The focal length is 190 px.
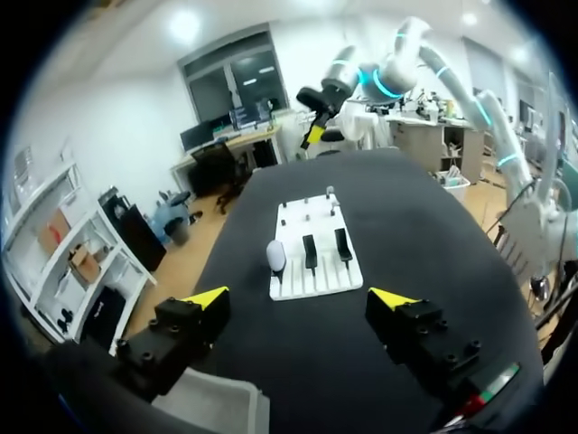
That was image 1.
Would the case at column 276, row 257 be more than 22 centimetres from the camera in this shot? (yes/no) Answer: Yes
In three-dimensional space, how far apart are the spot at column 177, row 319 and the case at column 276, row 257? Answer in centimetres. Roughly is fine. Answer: Approximately 26 centimetres
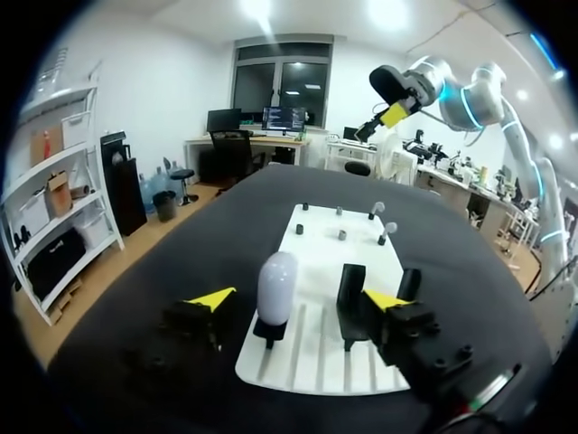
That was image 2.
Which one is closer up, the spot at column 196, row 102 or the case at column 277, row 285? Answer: The case at column 277, row 285
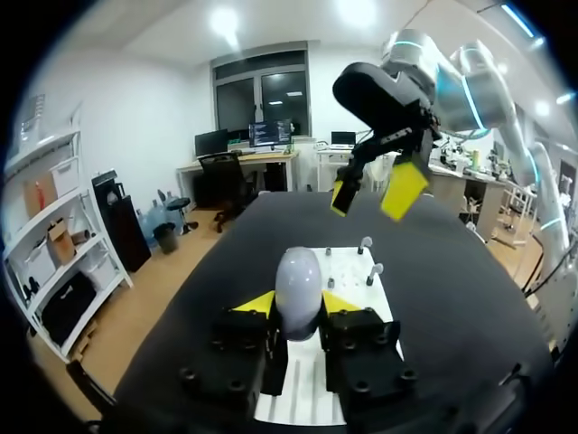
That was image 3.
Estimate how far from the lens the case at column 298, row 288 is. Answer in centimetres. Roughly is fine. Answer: Approximately 9 centimetres
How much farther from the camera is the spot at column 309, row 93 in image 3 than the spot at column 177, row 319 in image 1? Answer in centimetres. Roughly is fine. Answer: 223 centimetres
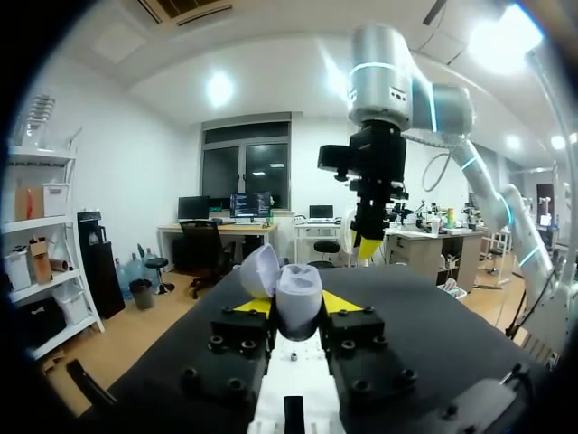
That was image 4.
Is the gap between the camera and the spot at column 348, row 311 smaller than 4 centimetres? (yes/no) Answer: No
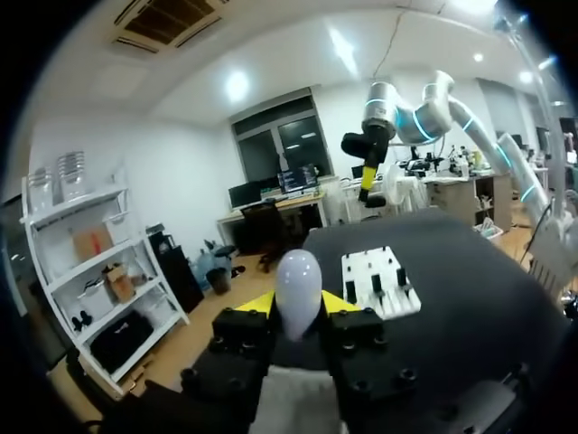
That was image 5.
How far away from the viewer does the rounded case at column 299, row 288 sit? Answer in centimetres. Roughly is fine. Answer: Approximately 9 centimetres
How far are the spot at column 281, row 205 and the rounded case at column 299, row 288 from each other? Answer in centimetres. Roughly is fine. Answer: Approximately 243 centimetres
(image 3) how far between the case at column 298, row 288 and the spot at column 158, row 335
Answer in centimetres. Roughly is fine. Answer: Approximately 26 centimetres
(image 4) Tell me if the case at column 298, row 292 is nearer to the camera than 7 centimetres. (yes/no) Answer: No
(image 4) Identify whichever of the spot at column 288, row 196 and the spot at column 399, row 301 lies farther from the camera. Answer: The spot at column 288, row 196
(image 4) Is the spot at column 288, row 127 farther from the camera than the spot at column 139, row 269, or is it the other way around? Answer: The spot at column 288, row 127
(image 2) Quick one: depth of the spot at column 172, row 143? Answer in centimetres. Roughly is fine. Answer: Approximately 194 centimetres
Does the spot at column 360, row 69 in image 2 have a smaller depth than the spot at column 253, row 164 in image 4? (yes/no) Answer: Yes
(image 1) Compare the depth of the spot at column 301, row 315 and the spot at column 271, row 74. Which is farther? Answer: The spot at column 271, row 74
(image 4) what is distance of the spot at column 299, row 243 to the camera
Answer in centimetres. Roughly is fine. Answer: Approximately 255 centimetres
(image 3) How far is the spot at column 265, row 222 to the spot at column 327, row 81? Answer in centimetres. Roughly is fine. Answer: Approximately 265 centimetres
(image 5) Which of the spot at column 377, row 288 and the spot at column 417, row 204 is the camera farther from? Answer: The spot at column 417, row 204
